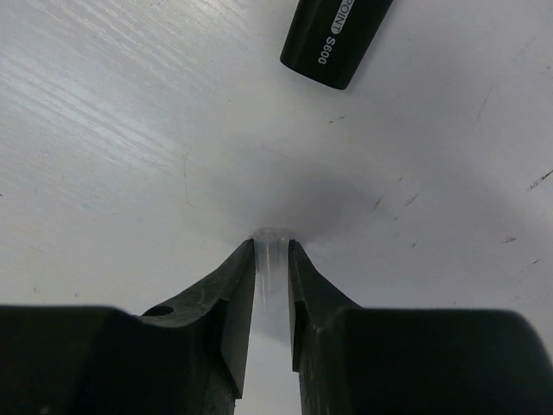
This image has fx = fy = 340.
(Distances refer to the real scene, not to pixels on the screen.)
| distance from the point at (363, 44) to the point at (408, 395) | 0.10 metres |
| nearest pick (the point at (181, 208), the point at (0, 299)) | The point at (181, 208) |
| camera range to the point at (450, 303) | 0.17 metres |
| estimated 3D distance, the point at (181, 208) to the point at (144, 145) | 0.03 metres |
